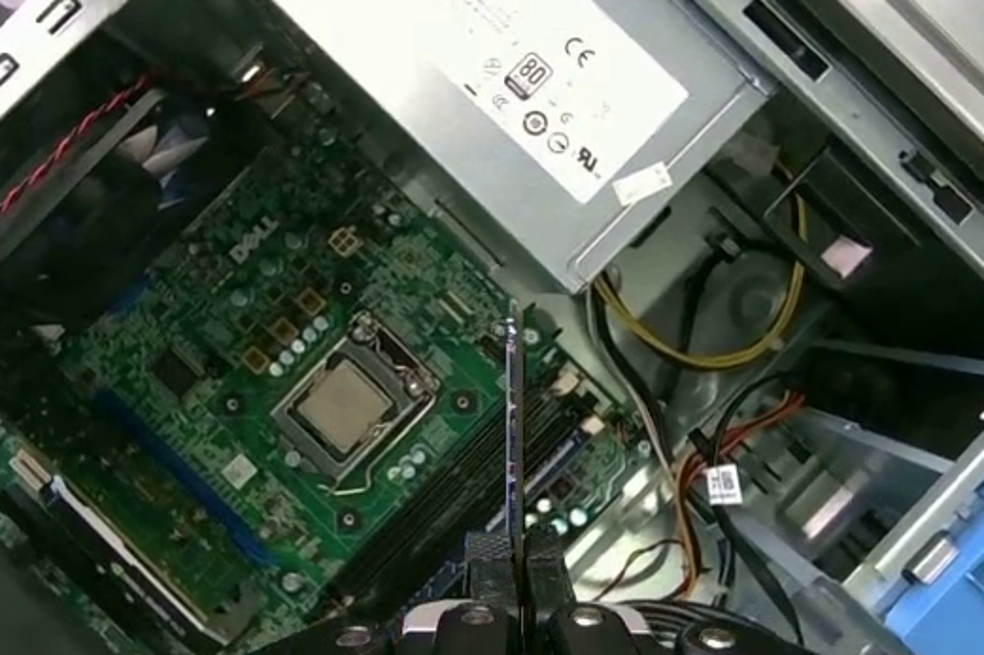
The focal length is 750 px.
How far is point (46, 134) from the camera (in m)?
0.20
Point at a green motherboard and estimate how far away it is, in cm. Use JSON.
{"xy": [271, 435], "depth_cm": 34.2}
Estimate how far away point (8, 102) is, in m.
0.19
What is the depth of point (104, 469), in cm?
29.2
